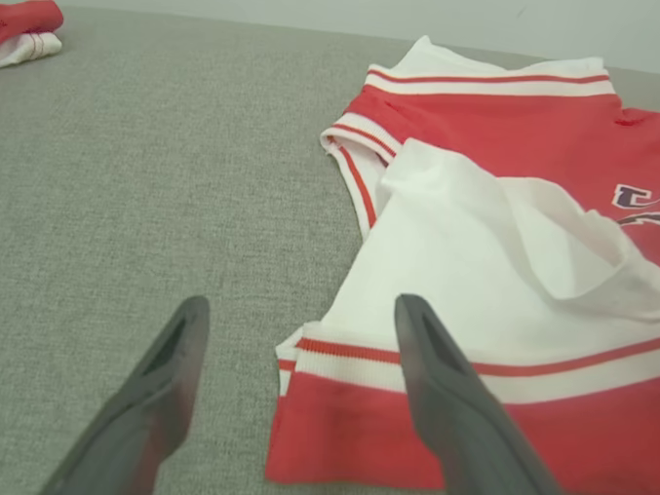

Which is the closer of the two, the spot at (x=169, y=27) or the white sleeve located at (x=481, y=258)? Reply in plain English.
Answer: The white sleeve located at (x=481, y=258), by the look of it.
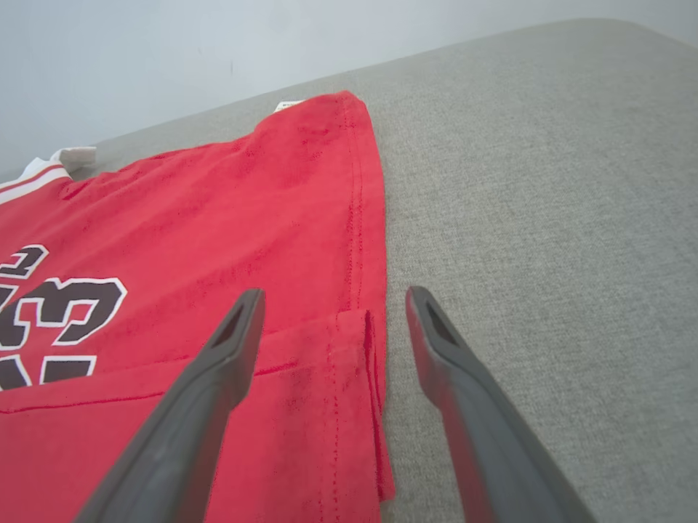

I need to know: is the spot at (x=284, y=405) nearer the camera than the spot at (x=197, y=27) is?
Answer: Yes
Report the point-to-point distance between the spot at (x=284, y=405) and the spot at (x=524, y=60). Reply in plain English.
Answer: Somewhere around 13.0 in.
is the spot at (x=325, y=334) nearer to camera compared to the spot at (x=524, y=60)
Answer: Yes
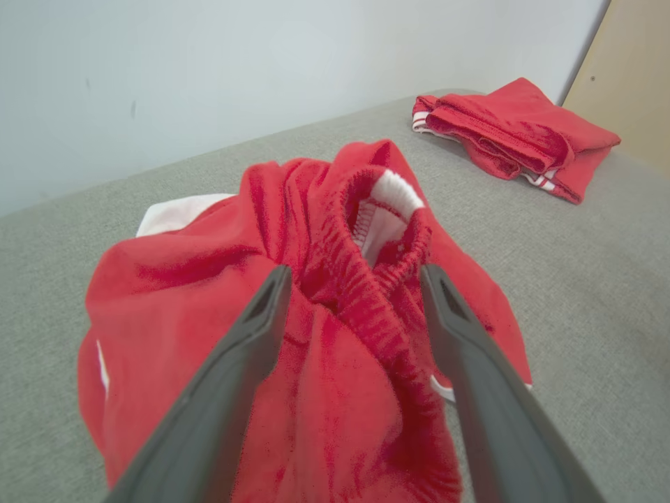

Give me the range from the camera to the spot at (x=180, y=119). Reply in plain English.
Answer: The spot at (x=180, y=119) sits about 17.6 in away.
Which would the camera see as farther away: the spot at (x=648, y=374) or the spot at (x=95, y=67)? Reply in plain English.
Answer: It would be the spot at (x=95, y=67).
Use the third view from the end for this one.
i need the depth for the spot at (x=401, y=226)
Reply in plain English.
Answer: 7.6 in or so.
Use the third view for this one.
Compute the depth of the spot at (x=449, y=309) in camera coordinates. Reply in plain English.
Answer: 3.4 in or so.
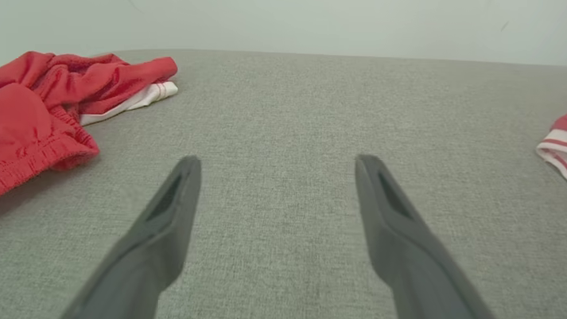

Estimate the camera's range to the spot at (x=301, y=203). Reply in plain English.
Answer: Maybe 9.5 in.
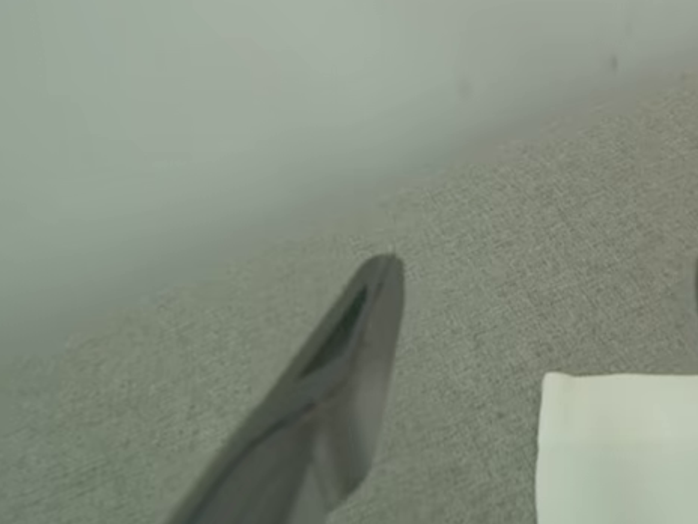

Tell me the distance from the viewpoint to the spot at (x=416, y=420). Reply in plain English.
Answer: Roughly 7.9 in.
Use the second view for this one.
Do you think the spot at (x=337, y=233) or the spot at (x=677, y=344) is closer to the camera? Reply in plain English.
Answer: That's the spot at (x=677, y=344).
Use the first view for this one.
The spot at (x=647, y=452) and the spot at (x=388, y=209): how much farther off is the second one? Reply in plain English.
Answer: Looks like 1.8 in.
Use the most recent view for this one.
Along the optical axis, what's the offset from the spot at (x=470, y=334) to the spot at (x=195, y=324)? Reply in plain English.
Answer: Depth difference is 1.7 in.
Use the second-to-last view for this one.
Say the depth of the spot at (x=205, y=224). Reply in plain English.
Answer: 8.9 in, roughly.
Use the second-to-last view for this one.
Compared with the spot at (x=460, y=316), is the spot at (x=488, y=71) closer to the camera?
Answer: No
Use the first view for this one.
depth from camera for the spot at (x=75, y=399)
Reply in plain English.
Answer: The camera is 5.6 in from the spot at (x=75, y=399).
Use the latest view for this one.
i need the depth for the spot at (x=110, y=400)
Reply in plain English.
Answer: Its depth is about 9.6 in.
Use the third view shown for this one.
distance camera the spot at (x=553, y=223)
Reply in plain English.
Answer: That's 10.9 in.
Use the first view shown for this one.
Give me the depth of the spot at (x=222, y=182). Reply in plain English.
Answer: The camera is 8.8 in from the spot at (x=222, y=182).
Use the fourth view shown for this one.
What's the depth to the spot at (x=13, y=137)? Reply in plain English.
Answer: Somewhere near 9.6 in.
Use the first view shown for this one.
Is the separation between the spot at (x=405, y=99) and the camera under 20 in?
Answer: Yes
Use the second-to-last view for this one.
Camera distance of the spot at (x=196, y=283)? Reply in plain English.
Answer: I'd say 7.8 in.
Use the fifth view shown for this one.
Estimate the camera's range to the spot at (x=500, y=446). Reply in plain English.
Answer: About 7.3 in from the camera.
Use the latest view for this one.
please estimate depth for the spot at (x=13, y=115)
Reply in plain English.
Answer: Looks like 13.9 in.
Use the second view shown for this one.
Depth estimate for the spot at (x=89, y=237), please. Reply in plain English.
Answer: The camera is 9.2 in from the spot at (x=89, y=237).
